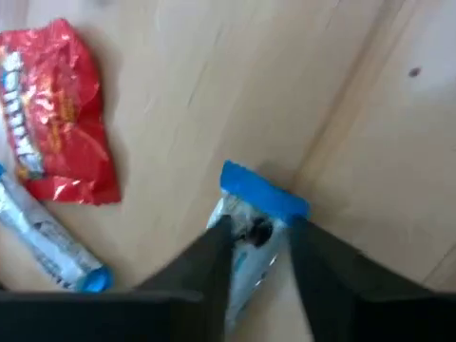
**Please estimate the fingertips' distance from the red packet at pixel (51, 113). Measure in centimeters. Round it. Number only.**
10

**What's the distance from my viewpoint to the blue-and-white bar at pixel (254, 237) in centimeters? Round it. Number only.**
11

